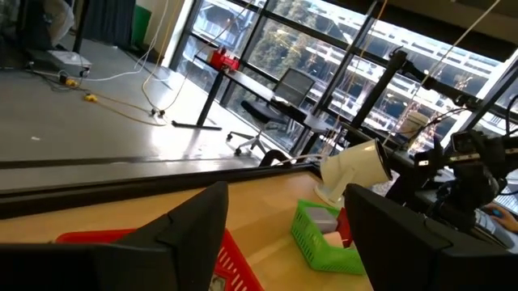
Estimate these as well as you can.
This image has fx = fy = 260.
Input: To center the green basket at <332, 259> on the gripper's axis, what sideways and vertical motion is required?
Output: Right 9.4 cm and down 23.1 cm.
Input: Along the gripper's axis, how far is the green basket at <332, 259> ahead of the jaws?
Output: 21.1 cm.
